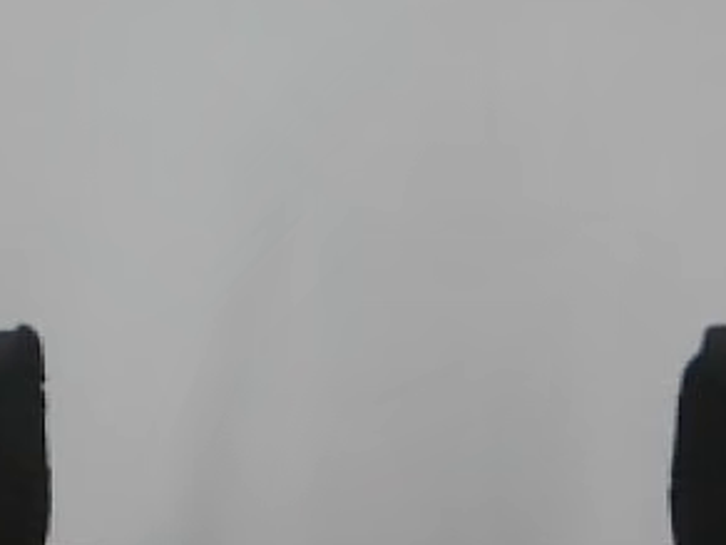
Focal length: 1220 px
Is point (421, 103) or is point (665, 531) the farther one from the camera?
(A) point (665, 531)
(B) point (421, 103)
B

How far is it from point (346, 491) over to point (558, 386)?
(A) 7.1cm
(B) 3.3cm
A

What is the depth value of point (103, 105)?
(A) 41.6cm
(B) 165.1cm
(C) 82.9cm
A

